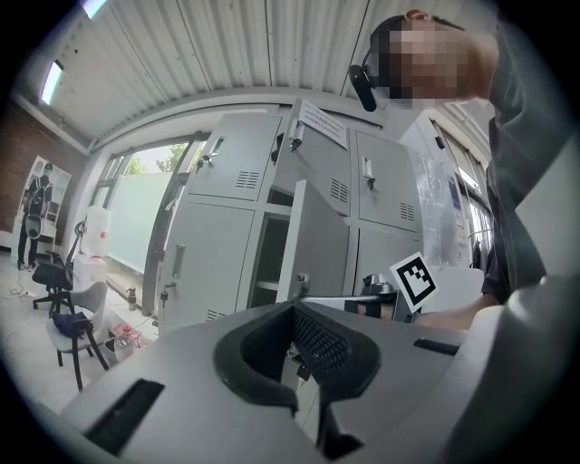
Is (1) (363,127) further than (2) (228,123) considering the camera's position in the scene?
Yes

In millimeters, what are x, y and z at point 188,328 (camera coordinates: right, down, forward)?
(-54, 52, 55)

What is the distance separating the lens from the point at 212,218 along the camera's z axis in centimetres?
39.8

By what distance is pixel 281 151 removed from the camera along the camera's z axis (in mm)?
331

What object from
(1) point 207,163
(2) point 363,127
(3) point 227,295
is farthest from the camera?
(2) point 363,127

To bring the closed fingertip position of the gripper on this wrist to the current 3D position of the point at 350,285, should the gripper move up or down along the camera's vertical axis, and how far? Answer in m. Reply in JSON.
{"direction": "down", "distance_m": 0.099}

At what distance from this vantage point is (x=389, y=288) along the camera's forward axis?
147 millimetres

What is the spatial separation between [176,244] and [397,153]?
95.8 cm

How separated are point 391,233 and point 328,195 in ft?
0.835

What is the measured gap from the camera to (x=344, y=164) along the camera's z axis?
434mm

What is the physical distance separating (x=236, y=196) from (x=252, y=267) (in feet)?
0.754

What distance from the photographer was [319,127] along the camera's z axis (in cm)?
40.7

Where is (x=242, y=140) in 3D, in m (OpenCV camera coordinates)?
(-0.184, -0.367, 0.467)

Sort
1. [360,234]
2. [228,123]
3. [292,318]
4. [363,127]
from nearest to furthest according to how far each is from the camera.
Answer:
[292,318]
[360,234]
[228,123]
[363,127]

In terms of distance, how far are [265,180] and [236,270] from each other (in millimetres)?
292

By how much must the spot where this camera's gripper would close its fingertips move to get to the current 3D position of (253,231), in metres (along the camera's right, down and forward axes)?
(-0.112, -0.056, 0.281)

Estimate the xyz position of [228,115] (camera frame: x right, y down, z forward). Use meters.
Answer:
(-0.288, -0.562, 0.507)

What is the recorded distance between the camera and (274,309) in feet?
0.314

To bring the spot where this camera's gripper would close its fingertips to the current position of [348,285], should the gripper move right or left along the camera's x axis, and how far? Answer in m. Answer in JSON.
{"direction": "right", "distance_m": 0.163}

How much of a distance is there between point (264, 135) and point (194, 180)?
31.9 centimetres

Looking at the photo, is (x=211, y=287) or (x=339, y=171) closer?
(x=211, y=287)

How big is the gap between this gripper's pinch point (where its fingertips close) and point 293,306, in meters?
0.012

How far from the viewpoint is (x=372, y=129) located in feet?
3.582

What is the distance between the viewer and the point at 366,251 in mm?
384

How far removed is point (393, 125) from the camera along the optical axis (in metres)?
0.992

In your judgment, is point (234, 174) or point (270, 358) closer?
point (270, 358)

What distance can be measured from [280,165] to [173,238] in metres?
0.419
